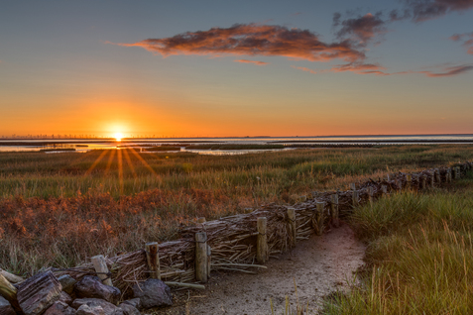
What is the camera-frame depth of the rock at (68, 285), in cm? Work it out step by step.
Opposite edges: (57, 278), (74, 287)
True size across the view: about 22.1 cm
Apparent size = sqrt((74 - 57)^2 + (287 - 278)^2) = 19 px
Focal length: about 340 px
Depth = focal length * true size / apparent size = 340 * 22.1 / 19 = 395.5 cm
